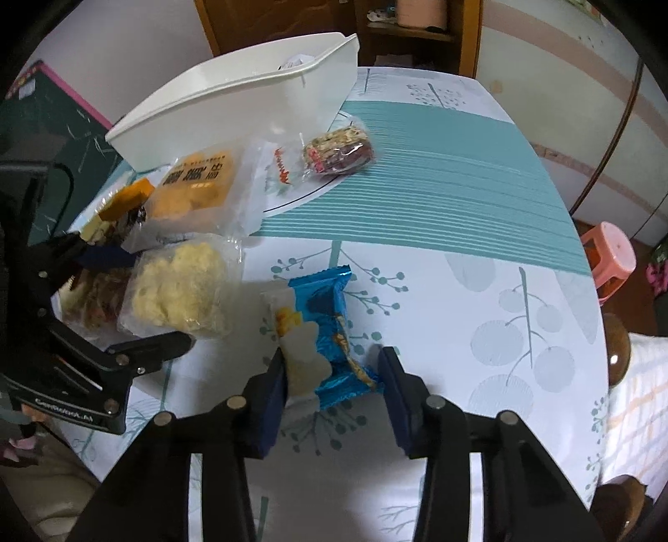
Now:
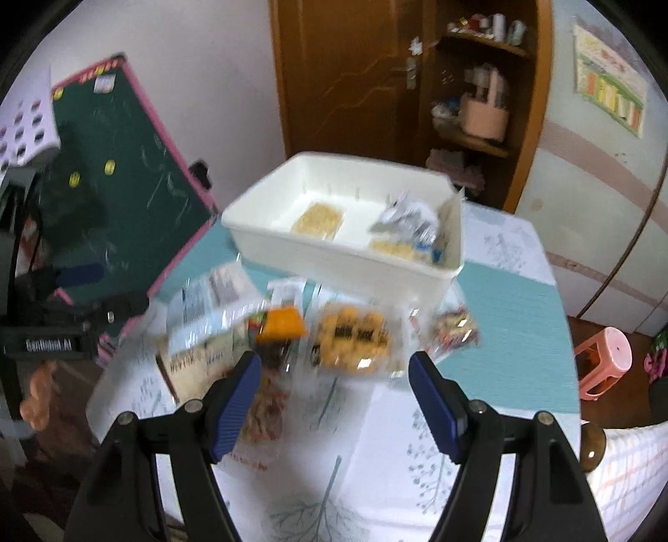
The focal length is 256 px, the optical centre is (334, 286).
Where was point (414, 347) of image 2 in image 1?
[283, 184]
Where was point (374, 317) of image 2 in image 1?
[216, 155]
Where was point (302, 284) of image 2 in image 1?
hidden
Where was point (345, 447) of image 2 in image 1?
hidden
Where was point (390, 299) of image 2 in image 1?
[253, 141]
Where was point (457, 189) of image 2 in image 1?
hidden
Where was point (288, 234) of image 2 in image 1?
[143, 116]
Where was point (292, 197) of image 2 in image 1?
hidden
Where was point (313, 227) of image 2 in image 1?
hidden
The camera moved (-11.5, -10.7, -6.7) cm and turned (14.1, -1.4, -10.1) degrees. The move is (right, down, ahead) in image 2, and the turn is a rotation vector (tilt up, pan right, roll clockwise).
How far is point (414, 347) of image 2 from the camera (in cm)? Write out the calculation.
Match in image 1: (283, 184)
Lens distortion: too large to triangulate
Depth by eye ≈ 27.4 cm
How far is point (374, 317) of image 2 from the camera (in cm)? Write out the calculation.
Match in image 1: (216, 155)
Lens distortion: too large to triangulate
Depth by eye ≈ 26.2 cm
